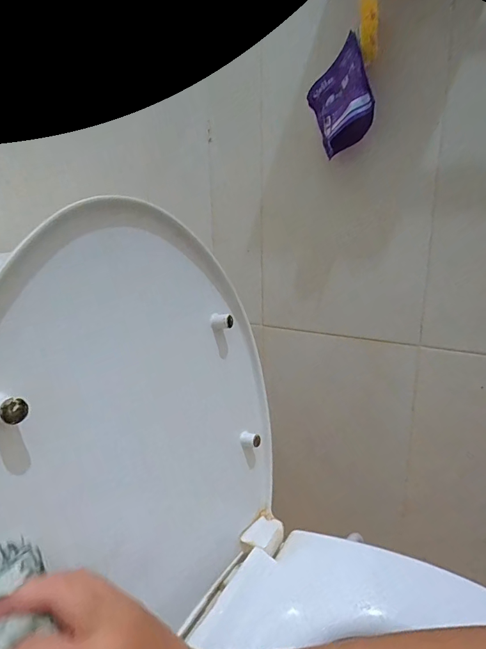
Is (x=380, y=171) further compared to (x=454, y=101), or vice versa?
(x=380, y=171)

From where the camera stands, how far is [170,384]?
1.362 ft

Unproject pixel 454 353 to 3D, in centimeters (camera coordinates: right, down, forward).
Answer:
(33.6, 4.6, 62.3)

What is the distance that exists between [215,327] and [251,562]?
0.882 ft

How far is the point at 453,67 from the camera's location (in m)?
0.54

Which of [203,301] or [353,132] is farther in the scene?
[353,132]

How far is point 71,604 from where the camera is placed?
0.21 meters

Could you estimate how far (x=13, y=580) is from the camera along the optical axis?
220mm

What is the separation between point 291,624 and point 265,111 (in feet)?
2.40

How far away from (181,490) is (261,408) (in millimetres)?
142

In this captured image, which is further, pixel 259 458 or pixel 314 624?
pixel 259 458

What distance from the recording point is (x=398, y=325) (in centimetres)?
65.3

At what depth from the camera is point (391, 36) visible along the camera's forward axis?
60.2cm

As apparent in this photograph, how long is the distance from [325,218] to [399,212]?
0.12 metres

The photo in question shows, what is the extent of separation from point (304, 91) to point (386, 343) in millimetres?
441

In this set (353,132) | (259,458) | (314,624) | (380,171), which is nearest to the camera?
(314,624)

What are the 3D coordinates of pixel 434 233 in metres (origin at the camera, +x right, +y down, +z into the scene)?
(0.288, -0.136, 0.591)

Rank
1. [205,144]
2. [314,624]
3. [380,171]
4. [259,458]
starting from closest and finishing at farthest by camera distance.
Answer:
[314,624]
[259,458]
[380,171]
[205,144]

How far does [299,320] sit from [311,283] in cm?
8.1

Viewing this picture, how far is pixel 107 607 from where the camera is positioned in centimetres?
22.6

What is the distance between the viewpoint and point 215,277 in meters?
0.43

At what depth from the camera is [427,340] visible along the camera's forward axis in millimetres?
638

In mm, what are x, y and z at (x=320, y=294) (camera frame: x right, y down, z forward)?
(141, -55, 720)
